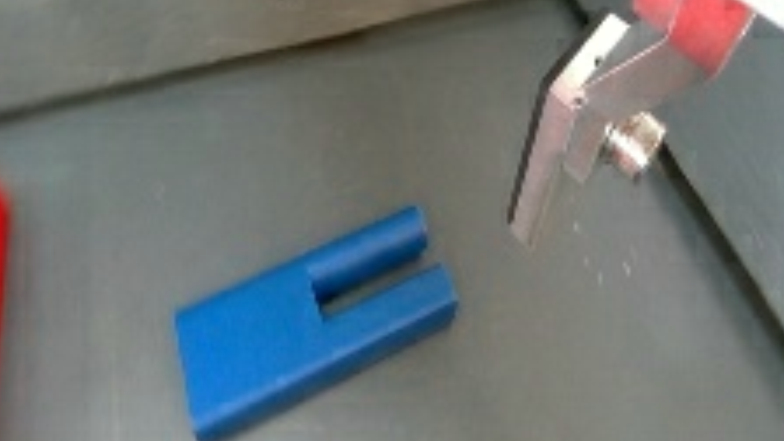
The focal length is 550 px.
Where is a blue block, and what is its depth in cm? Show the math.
Position in the image: (250, 351)
Edges: (186, 381), (438, 266)
Apparent size = sqrt((438 - 186)**2 + (381 - 266)**2) = 277 px
True size ~ 9.6 cm
Distance = focal length * true size / apparent size = 550 * 9.6 / 277 = 19.1 cm
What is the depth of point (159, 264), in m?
0.224
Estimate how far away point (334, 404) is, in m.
0.201
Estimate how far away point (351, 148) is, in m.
0.257
